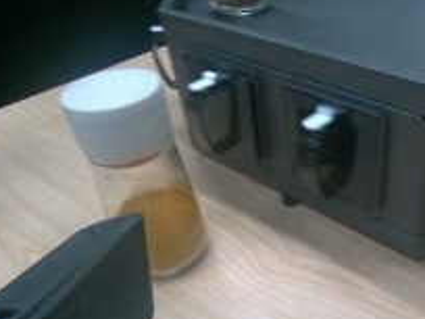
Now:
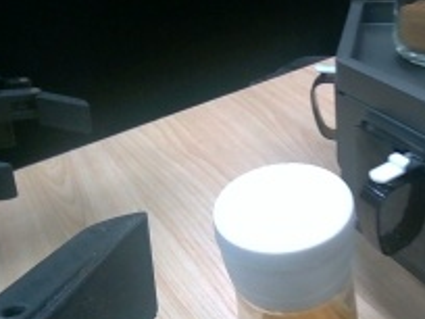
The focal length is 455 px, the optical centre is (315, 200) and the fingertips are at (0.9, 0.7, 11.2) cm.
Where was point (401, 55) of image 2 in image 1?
[215, 10]
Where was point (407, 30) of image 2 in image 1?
out of view
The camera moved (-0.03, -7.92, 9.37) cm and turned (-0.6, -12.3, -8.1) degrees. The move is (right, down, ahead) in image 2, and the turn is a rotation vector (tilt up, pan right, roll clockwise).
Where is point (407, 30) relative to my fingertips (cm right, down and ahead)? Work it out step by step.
Match in image 1: out of view, so can't triangulate
Depth by eye ≈ 29.1 cm
Right of the camera = (x - centre x) × depth / focal length = (407 - 315) × 29.1 / 455 = 5.9 cm
Down from the camera = (y - centre y) × depth / focal length = (30 - 200) × 29.1 / 455 = -10.9 cm
Offset = (right, down, depth) - fingertips = (5.9, -10.9, 29.1) - (0.9, 0.7, 11.2) = (5.0, -11.6, 17.9) cm
Between the fingers? no
